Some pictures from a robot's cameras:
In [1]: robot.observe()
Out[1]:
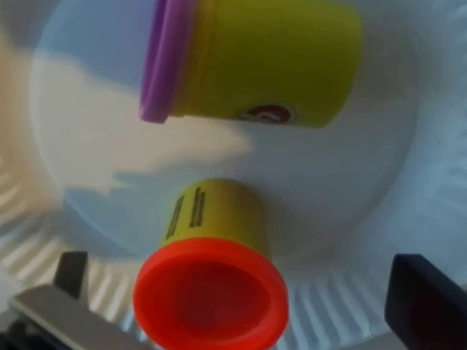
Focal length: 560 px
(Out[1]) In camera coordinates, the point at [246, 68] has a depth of 15.0 cm.
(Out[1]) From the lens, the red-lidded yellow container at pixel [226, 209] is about 19.4 cm away.
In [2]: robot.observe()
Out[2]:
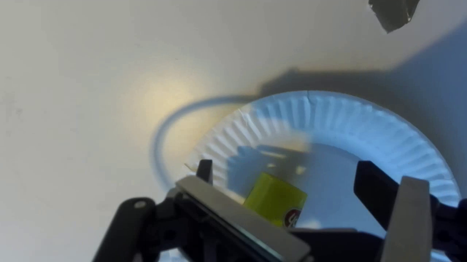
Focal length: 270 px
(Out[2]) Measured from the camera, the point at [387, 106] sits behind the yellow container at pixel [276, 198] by 2.9 cm.
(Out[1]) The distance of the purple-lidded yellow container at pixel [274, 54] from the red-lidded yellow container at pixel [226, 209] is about 6.2 cm.
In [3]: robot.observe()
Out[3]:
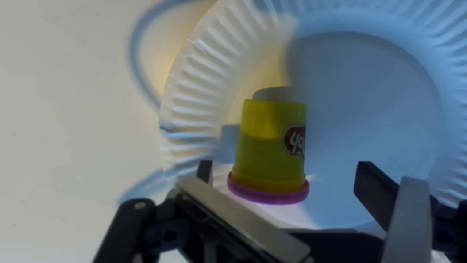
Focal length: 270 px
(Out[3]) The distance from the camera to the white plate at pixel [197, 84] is 16.8 cm.
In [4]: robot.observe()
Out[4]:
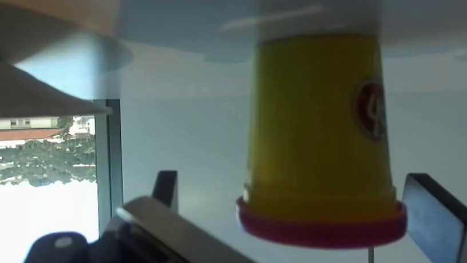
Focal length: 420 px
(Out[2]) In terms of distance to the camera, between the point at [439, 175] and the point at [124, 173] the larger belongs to the point at [124, 173].
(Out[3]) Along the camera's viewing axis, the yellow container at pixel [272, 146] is 13.9 cm out.
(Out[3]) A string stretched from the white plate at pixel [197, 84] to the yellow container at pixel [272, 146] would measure 6.4 cm.
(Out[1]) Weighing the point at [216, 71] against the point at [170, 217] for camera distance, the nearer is the point at [216, 71].
